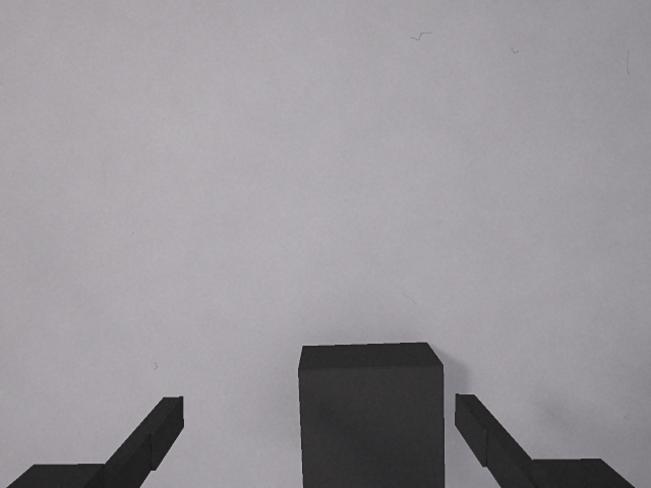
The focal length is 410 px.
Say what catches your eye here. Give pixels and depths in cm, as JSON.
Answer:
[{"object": "box", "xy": [371, 416], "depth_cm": 20.1}]

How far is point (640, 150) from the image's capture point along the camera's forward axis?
0.734 feet

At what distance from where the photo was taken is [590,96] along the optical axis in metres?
0.222

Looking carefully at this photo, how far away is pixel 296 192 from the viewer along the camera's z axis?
22.8 cm

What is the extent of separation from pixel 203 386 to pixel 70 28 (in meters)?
0.210

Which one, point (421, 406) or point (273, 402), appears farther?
point (273, 402)

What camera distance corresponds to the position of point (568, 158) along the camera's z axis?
0.225 metres

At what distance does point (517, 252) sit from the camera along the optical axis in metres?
0.229

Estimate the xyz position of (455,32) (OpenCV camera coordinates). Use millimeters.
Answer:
(69, -113, 220)

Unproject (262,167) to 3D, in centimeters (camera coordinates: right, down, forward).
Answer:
(-3.4, -4.2, 22.7)

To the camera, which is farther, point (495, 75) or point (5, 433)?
point (5, 433)

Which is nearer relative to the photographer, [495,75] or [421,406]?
[421,406]

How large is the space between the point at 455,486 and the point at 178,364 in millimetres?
176

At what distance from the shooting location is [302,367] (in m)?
0.202

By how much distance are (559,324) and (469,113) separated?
5.07 inches

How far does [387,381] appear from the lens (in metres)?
0.199

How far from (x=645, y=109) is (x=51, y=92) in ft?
1.055

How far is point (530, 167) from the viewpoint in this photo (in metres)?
0.225
